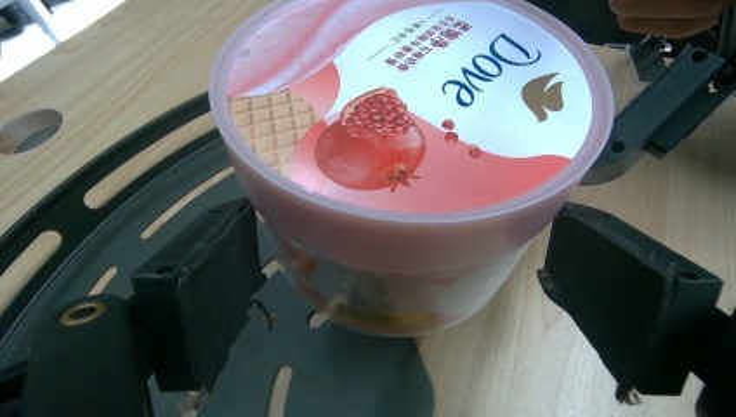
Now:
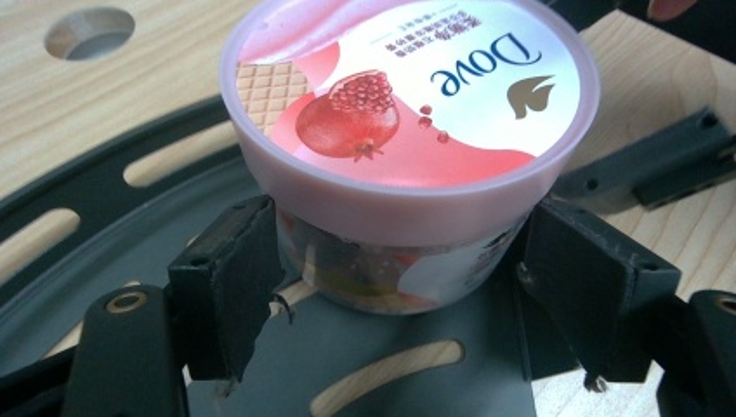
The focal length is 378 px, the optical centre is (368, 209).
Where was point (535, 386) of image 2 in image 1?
hidden
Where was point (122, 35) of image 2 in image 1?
[54, 127]
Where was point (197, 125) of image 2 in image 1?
[126, 155]
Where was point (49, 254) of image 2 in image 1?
[47, 266]
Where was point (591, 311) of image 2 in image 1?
on the gripper
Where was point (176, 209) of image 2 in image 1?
[128, 217]
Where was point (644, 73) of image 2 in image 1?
hidden
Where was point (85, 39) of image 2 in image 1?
[24, 138]
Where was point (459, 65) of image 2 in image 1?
moved
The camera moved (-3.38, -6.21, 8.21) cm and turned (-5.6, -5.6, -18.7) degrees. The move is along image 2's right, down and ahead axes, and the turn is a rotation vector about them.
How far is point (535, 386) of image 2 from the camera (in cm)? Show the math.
In image 1: hidden, so can't triangulate
Estimated depth ≈ 13.2 cm
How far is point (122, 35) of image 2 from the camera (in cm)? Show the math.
In image 1: (54, 127)
Lens distortion: small
Without the rotation = (54, 127) rotated by (5.6, 5.6, 18.7) degrees = (147, 6)
Disparity in y = 6 - 35 = -29 px
Pixels from centre = 6 - 209 = -203 px
Depth = (focal length × move down - pixels from centre × move ahead) / disparity = (378 × (-6.21) - (-203) × 8.21) / (-29) = (-2347.38 - (-1666.63)) / (-29) = -680.75 / (-29) = 23.5 cm
